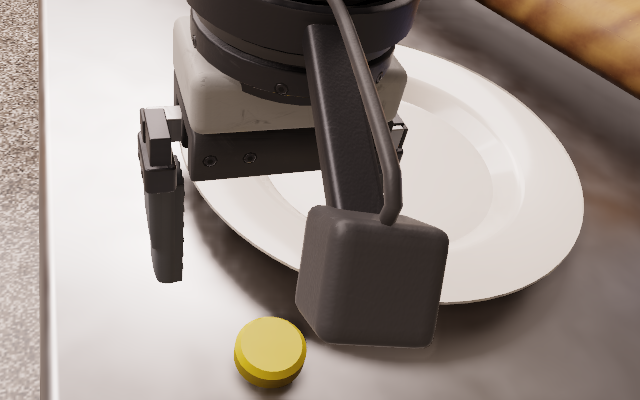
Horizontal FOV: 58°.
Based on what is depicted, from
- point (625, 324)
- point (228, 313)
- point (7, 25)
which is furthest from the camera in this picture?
point (7, 25)

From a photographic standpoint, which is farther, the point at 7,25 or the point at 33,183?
the point at 7,25

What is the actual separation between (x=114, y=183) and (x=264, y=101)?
22.0 cm

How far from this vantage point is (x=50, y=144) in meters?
0.378

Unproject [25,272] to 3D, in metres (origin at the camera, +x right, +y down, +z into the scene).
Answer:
(-0.698, 0.172, 1.376)

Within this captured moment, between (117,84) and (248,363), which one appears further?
(117,84)

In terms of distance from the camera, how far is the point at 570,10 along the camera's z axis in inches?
19.73

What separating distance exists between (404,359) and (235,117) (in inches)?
7.34

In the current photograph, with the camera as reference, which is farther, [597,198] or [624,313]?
[597,198]

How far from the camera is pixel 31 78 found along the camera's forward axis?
6.259 ft

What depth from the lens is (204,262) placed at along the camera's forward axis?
33.1 centimetres

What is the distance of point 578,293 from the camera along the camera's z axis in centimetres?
36.5

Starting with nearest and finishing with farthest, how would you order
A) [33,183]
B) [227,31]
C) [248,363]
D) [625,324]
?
[227,31] → [248,363] → [625,324] → [33,183]

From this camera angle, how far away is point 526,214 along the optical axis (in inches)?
14.94

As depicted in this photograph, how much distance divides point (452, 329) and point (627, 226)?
0.184 metres

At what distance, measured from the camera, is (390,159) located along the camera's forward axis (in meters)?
0.105

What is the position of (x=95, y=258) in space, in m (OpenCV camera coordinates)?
(-0.123, 0.032, 0.319)

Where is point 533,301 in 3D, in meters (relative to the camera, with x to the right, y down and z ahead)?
(0.130, 0.062, 0.353)

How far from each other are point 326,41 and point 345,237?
2.29 inches

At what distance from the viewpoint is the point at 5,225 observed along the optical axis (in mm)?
1464

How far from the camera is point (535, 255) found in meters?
0.349

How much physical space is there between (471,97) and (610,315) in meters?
0.201

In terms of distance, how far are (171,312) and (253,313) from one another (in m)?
0.043
